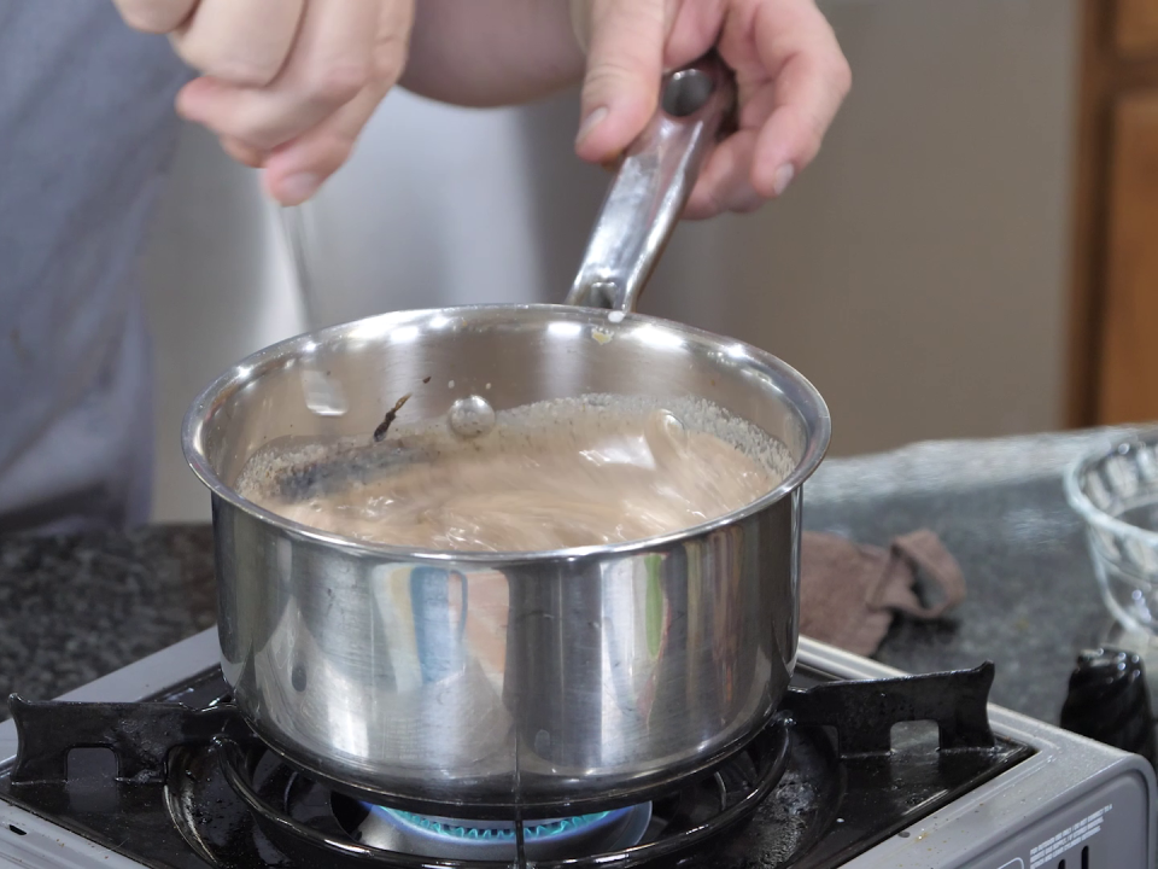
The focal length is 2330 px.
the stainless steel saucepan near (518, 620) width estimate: 160 millimeters
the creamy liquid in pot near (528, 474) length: 168 millimeters
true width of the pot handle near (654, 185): 24 millimeters
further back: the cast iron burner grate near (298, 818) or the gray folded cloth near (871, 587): the gray folded cloth
